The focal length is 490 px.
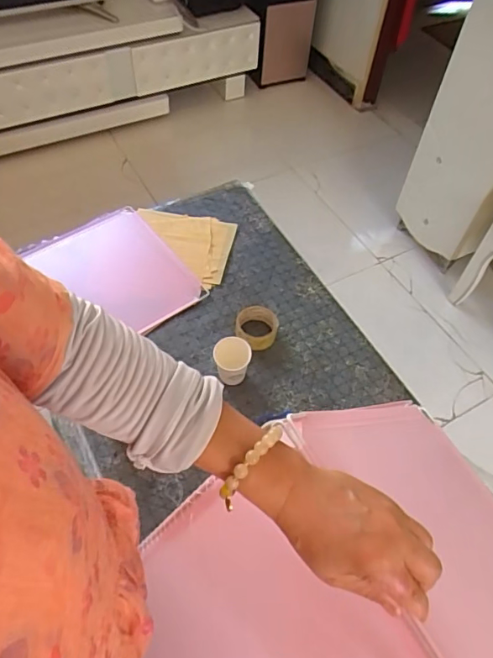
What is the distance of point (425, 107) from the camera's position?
243.4 cm

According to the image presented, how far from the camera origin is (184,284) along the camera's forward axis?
1.136m

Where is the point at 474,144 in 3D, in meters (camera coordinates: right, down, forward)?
(0.695, -0.564, 1.487)

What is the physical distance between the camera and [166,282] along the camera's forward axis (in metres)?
1.149

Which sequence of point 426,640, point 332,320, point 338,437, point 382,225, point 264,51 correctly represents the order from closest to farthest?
point 426,640
point 338,437
point 332,320
point 382,225
point 264,51

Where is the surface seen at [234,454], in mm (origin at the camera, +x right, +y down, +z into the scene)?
(-8, 89, 350)

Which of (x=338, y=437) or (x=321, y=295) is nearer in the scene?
(x=338, y=437)

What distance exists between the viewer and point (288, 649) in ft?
1.374

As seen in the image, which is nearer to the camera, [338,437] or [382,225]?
[338,437]

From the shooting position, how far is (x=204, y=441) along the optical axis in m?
0.347

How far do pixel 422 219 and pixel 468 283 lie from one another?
295mm

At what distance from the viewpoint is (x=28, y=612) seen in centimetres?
18.3

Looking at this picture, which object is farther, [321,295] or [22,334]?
[321,295]

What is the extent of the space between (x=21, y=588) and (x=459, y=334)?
68.35 inches

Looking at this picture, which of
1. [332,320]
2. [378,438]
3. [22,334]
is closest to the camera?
[22,334]

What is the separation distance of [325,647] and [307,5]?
9.234 feet

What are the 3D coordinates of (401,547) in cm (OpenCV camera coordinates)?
(10.5, 14.8, 33.1)

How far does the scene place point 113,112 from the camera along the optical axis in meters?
2.298

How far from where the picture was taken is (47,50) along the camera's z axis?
75.06 inches

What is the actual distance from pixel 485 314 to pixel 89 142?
1821mm

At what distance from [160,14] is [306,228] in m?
1.061

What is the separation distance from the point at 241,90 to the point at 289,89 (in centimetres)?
26.8

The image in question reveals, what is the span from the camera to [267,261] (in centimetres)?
121.3
